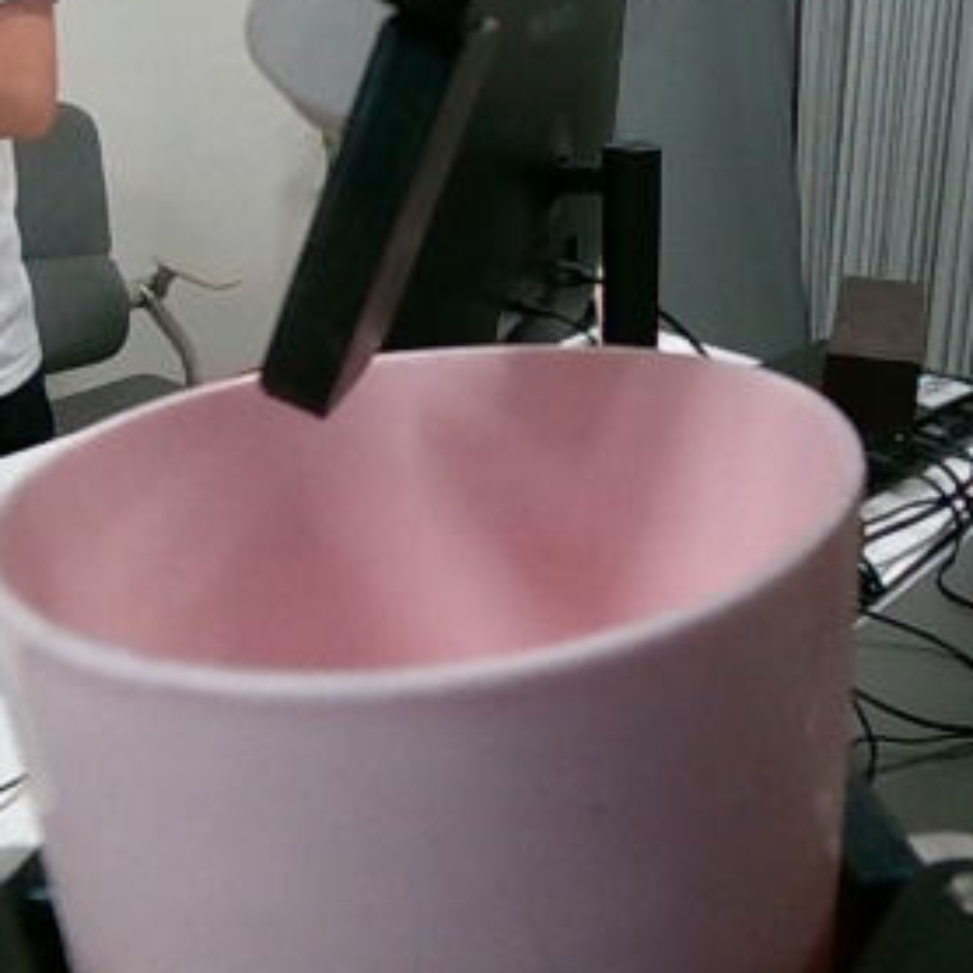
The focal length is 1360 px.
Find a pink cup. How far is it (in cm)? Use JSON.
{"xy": [425, 701], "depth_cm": 8.1}
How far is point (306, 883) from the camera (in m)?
0.086
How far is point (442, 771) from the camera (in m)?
0.083
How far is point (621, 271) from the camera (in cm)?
96.9
